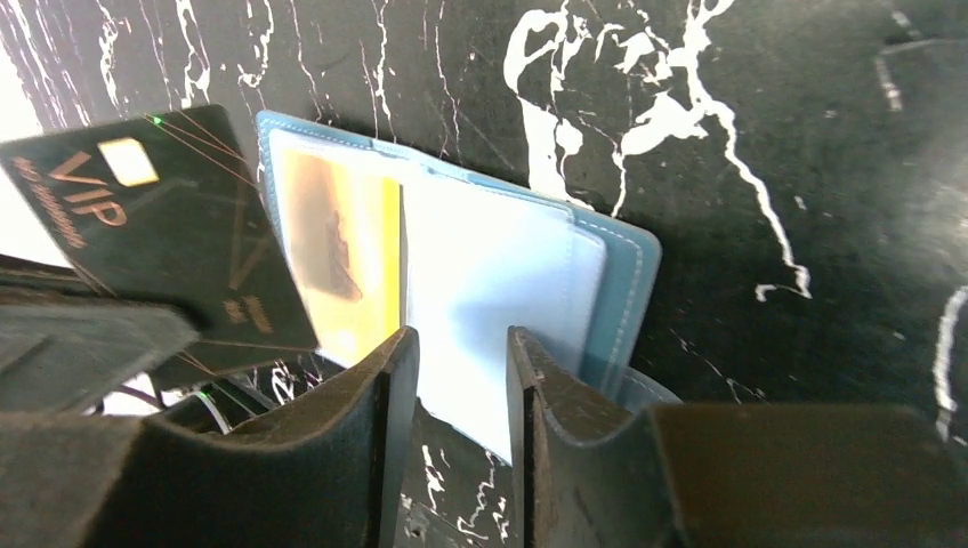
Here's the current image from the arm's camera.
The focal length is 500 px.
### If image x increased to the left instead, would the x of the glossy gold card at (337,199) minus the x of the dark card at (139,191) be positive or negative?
negative

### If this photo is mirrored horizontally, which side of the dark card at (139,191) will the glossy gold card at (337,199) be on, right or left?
left

